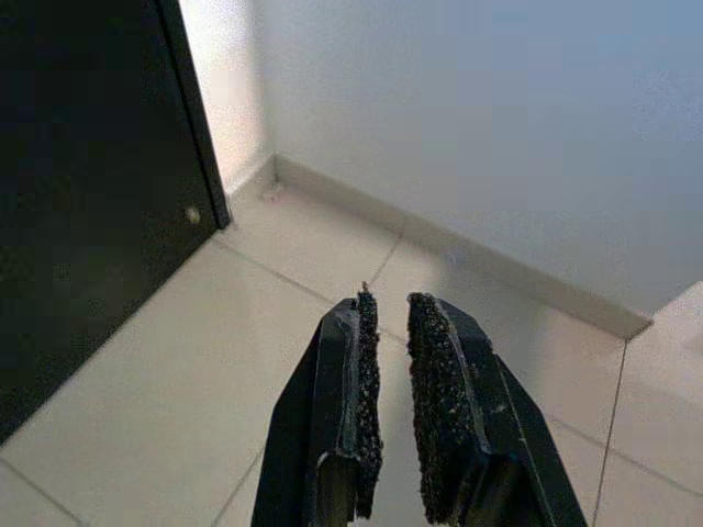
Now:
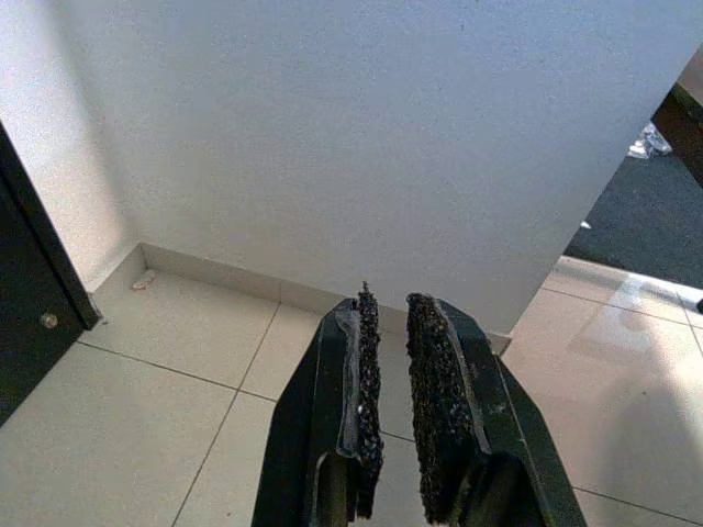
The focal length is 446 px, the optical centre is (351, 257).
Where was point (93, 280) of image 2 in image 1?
[231, 184]
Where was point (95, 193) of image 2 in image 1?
[244, 97]
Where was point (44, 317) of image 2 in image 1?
[189, 211]
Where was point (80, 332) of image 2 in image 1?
[214, 230]
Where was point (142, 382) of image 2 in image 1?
[263, 288]
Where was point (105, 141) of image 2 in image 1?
[261, 43]
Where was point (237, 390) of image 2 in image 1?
hidden
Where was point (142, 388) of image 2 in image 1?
[263, 293]
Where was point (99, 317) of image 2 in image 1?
[231, 220]
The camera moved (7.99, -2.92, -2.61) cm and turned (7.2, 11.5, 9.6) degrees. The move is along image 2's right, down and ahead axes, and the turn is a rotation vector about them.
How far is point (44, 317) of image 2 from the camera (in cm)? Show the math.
In image 1: (189, 211)
Lens distortion: small
Corrected for the turn = (189, 211) rotated by (-7.2, -11.5, -9.6) degrees = (77, 304)
Shift in x = 77 - 44 = 33 px
Pixels from centre = 77 - 351 = -274 px
Depth = (focal length * move right - pixels from centre * move ahead) / shift = (446 * 7.99 - (-274) * (-2.61)) / 33 = (3563.54 - 715.14) / 33 = 2848.4 / 33 = 86.3 cm
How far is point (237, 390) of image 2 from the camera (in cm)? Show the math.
In image 1: hidden, so can't triangulate
Estimated depth ~ 92.4 cm
